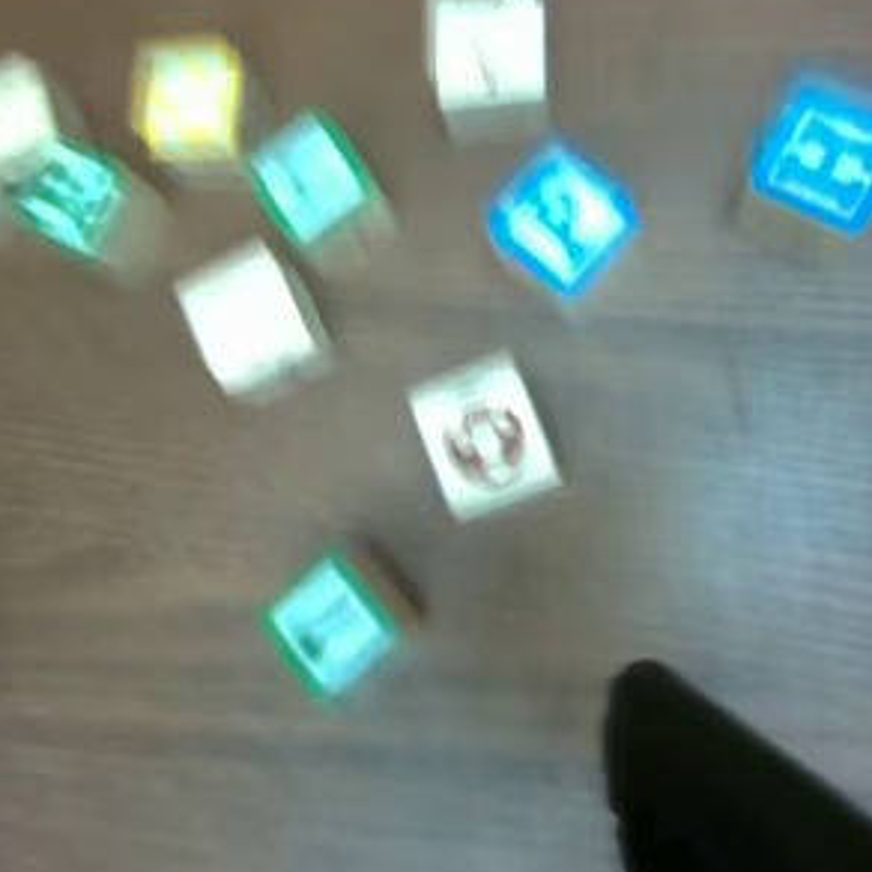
1. Suppose the wrist-camera picture is spun 180 degrees. Of the green-edged block @ <332, 628> or the cropped cube @ <479, 425>, which ends up closer to the image's top?
the green-edged block
2. Which side of the green-edged block @ <332, 628> would I tap, right or left as seen in the image, to move it closer to the cropped cube @ <479, 425>?
left
3. Does the cropped cube @ <479, 425> sit sideways between the green-edged block @ <332, 628> and the image's left edge?
no
